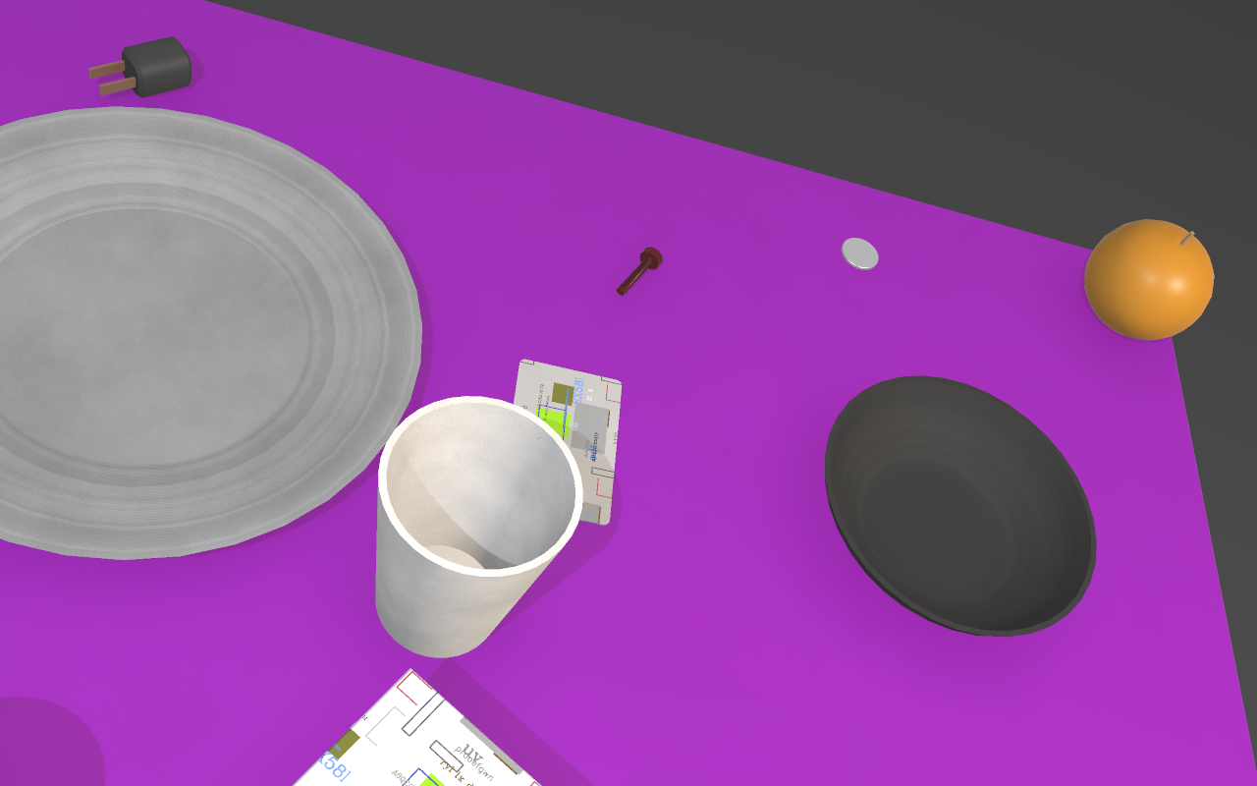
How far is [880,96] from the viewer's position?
2.021 meters

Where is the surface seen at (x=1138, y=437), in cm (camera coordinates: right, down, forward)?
(29.5, 2.6, 76.7)

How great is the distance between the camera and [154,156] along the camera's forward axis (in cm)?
66.5

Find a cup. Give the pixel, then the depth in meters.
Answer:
[470, 515], 0.581 meters

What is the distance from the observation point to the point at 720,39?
1990 millimetres

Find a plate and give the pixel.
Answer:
(187, 333)

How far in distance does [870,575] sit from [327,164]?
0.356 metres

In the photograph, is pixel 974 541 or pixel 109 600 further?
pixel 974 541

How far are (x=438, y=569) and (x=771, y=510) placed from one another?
9.01 inches

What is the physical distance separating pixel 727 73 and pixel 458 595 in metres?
1.562

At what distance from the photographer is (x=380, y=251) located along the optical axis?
66.5cm

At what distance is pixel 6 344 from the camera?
1.949ft

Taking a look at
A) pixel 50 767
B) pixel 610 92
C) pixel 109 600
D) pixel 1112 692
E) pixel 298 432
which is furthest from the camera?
pixel 610 92

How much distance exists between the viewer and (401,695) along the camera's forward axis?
49.8cm

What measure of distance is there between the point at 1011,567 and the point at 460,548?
11.21 inches

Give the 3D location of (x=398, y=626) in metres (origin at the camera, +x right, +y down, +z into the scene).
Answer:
(-0.097, 0.098, 0.556)

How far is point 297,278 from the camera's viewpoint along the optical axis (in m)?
0.657

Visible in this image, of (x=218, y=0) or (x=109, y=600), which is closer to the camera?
(x=109, y=600)

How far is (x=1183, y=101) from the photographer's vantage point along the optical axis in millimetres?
2245
